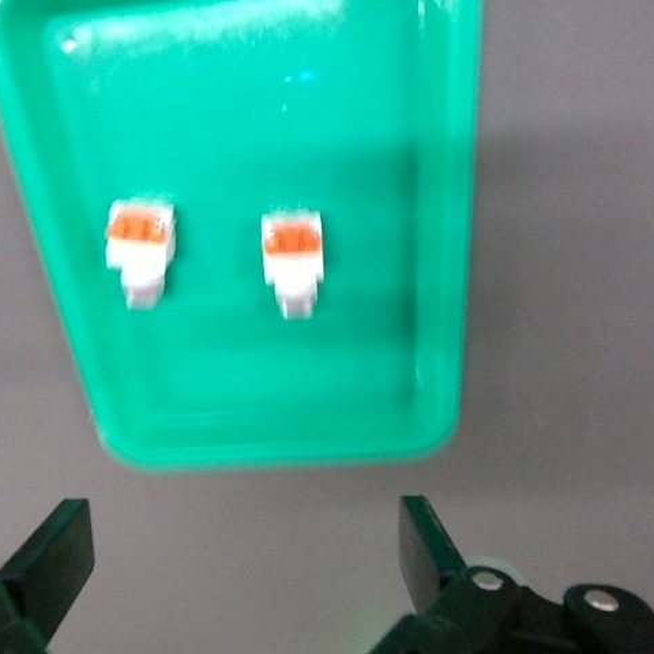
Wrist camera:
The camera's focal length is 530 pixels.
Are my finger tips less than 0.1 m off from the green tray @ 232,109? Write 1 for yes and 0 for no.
0

